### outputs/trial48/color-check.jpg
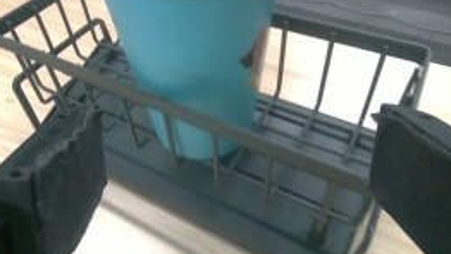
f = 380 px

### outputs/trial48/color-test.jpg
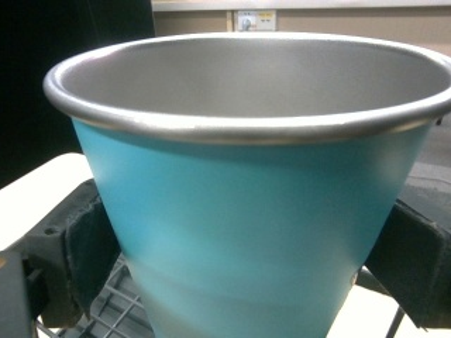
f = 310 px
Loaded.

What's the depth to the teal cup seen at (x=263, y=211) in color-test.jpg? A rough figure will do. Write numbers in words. forty-nine millimetres
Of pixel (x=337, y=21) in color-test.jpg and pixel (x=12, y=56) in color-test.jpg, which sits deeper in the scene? pixel (x=337, y=21) in color-test.jpg
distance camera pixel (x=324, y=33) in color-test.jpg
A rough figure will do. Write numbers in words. one thousand two hundred forty millimetres
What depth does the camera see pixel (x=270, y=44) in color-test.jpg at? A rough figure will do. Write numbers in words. one hundred ten millimetres
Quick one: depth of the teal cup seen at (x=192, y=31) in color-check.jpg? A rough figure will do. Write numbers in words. one hundred thirty-nine millimetres
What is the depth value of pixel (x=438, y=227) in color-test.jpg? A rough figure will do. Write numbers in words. sixty-eight millimetres
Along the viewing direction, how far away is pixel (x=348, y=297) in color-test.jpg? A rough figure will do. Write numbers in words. two hundred thirty-nine millimetres
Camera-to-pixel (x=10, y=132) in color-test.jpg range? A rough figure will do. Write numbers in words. six hundred ninety-three millimetres
